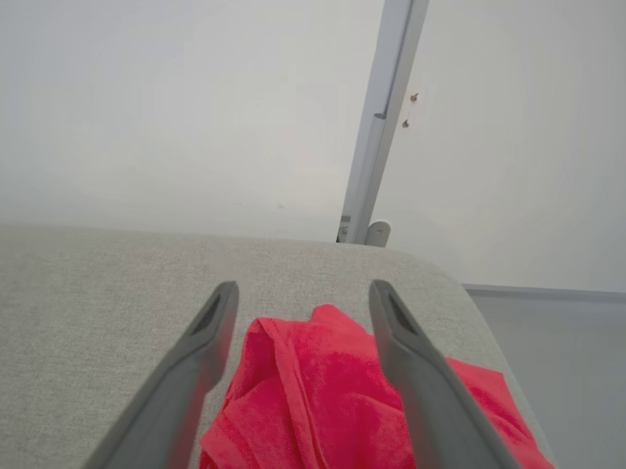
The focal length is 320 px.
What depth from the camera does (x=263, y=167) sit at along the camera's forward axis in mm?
497

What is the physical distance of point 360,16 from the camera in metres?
0.402

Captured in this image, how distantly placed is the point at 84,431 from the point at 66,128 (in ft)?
1.264

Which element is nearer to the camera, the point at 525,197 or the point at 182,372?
the point at 182,372

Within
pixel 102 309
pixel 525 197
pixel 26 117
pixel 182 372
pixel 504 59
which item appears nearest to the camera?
pixel 182 372

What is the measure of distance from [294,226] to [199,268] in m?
0.253

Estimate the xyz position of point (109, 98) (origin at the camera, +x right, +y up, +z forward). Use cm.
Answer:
(-26.4, 17.6, 39.5)

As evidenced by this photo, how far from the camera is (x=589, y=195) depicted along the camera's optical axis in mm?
698

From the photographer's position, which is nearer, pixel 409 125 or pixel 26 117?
pixel 26 117

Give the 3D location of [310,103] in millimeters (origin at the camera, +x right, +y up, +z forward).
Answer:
(-5, 186, 453)

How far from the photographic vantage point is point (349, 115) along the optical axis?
1.560 ft

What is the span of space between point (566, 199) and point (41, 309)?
91.0 cm

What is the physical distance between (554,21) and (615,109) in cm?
22.9

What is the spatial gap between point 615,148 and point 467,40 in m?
0.410

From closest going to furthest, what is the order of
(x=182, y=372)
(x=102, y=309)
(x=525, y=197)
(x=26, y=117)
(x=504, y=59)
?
1. (x=182, y=372)
2. (x=102, y=309)
3. (x=26, y=117)
4. (x=504, y=59)
5. (x=525, y=197)

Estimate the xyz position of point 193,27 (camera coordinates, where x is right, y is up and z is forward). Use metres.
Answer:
(-0.142, 0.248, 0.370)

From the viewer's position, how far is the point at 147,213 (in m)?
0.501

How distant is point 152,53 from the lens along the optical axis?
376 millimetres

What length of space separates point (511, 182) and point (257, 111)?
527mm

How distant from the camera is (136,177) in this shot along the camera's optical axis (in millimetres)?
464

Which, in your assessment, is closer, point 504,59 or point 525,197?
point 504,59

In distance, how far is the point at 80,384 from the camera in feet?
0.737

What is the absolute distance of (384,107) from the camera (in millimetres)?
519
